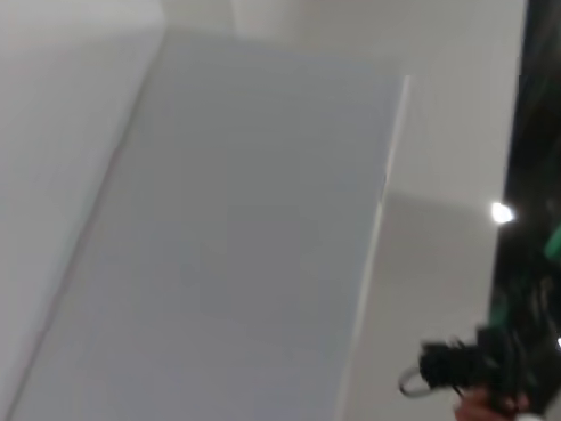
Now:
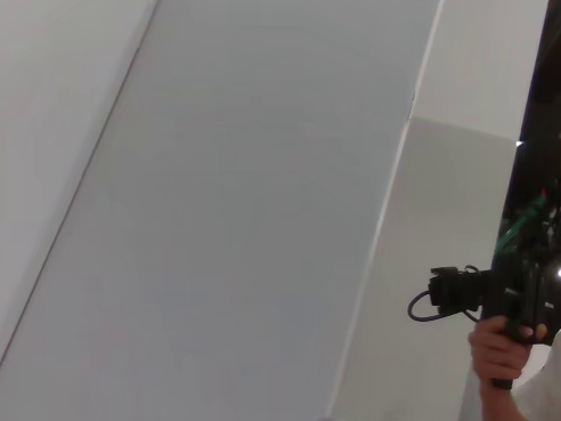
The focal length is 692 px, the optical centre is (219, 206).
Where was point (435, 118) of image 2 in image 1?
[415, 190]
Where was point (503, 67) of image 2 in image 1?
[479, 140]
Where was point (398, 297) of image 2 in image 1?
[389, 369]
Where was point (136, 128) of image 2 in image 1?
[120, 213]
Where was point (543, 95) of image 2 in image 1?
[525, 162]
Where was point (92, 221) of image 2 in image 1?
[78, 305]
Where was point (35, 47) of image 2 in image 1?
[22, 143]
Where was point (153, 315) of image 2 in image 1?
[138, 398]
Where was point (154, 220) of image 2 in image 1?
[138, 303]
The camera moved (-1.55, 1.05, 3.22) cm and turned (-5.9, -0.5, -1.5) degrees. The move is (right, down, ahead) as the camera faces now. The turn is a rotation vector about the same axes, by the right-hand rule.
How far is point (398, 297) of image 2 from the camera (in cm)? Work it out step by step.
Match in image 1: (389, 369)
Lens distortion: small
With the camera's turn undone = (389, 369) rotated by (5.9, 0.5, 1.5) degrees = (389, 300)
Parallax in x = 389 - 398 = -9 px, too small to triangulate
Estimated depth: about 187.6 cm
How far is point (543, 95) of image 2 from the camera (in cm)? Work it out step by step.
Match in image 1: (525, 162)
Lens distortion: small
With the camera's turn undone = (525, 162) rotated by (5.9, 0.5, 1.5) degrees = (538, 98)
Parallax in x = 538 - 543 = -5 px, too small to triangulate
Estimated depth: about 520.2 cm
